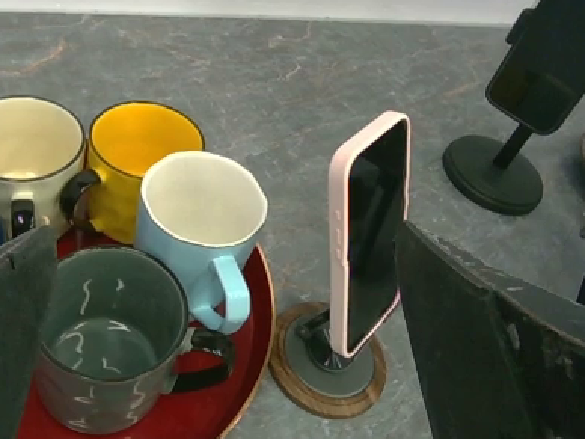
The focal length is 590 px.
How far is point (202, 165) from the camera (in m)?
0.407
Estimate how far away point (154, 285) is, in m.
0.376
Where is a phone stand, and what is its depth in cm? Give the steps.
Position in the image: (332, 385)
Opposite edges: (277, 331), (376, 399)
Apparent size = sqrt((376 - 277)**2 + (399 - 331)**2) = 120 px
Real size ~ 8.6 cm
Distance = focal length * real size / apparent size = 590 * 8.6 / 120 = 42.3 cm
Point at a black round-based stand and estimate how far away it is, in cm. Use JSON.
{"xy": [489, 171], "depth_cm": 63.9}
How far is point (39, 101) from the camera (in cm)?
44.8
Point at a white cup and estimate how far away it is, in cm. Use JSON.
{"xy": [20, 144], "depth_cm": 46.0}
